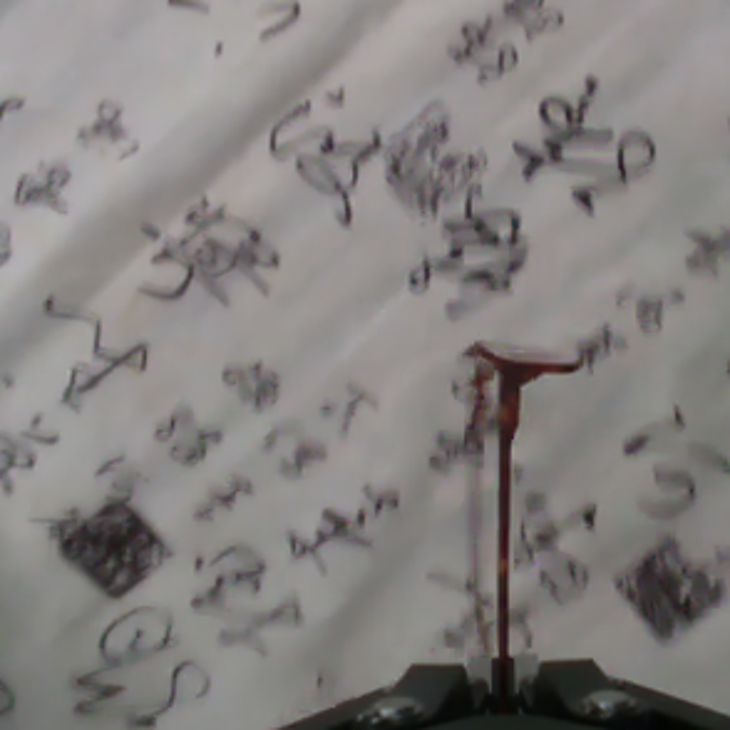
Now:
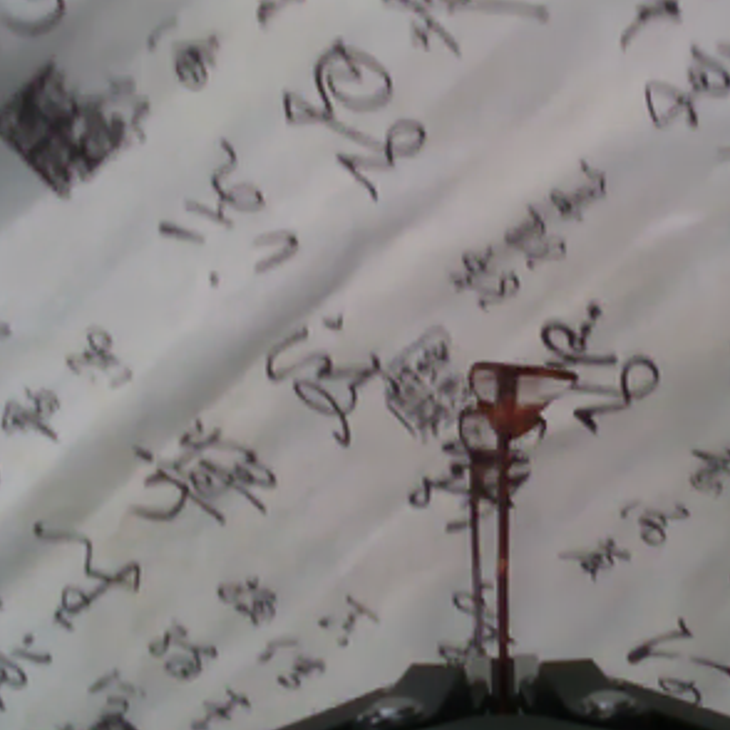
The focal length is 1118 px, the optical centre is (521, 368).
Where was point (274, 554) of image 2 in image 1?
[277, 337]
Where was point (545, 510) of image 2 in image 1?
[541, 296]
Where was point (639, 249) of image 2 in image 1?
[635, 22]
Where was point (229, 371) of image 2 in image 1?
[234, 144]
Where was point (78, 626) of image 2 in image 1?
[85, 408]
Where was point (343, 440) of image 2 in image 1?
[345, 221]
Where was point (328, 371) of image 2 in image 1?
[331, 147]
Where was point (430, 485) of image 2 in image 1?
[430, 268]
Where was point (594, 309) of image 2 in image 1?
[591, 83]
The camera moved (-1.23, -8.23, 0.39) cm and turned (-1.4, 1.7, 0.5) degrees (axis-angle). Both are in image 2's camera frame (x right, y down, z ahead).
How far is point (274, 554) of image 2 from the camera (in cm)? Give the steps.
In image 1: (277, 337)
Lens distortion: small
Corrected for the turn = (277, 337) rotated by (1.4, -1.7, -0.5) degrees = (241, 312)
Disparity in y = 312 - 554 = -242 px
Pixels from centre = 312 - 368 = -56 px
Depth = (focal length * move down - pixels from centre * move ahead) / disparity = (1118 * (-8.23) - (-56) * 0.39) / (-242) = (-9201.14 - (-21.84)) / (-242) = -9179.3 / (-242) = 37.9 cm
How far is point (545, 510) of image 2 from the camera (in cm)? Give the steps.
In image 1: (541, 296)
Lens distortion: small
Corrected for the turn = (541, 296) rotated by (1.4, -1.7, -0.5) degrees = (507, 268)
Disparity in y = 268 - 510 = -242 px
Pixels from centre = 268 - 368 = -100 px
Depth = (focal length * move down - pixels from centre * move ahead) / disparity = (1118 * (-8.23) - (-100) * 0.39) / (-242) = (-9201.14 - (-39)) / (-242) = -9162.14 / (-242) = 37.9 cm
